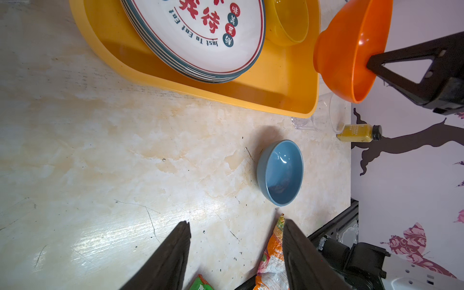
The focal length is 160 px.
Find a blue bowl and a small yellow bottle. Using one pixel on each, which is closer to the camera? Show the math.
Blue bowl: pixel (281, 173), depth ≈ 35.2 cm
Small yellow bottle: pixel (356, 133), depth ≈ 49.8 cm
Depths: 35.2 < 49.8
Answer: blue bowl
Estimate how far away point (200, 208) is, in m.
0.250
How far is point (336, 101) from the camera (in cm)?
53.4
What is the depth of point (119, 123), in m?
0.188
